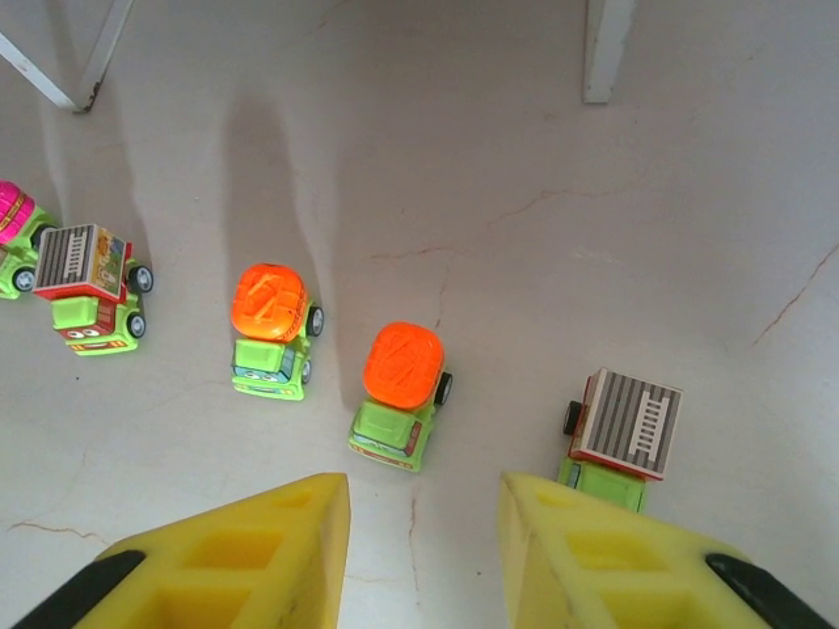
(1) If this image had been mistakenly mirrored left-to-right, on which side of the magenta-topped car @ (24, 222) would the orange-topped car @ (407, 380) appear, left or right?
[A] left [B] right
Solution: A
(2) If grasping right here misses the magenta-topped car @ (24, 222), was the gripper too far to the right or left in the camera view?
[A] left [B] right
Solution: B
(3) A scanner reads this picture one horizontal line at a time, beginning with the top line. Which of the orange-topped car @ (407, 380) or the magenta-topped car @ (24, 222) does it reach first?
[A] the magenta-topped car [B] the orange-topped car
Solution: A
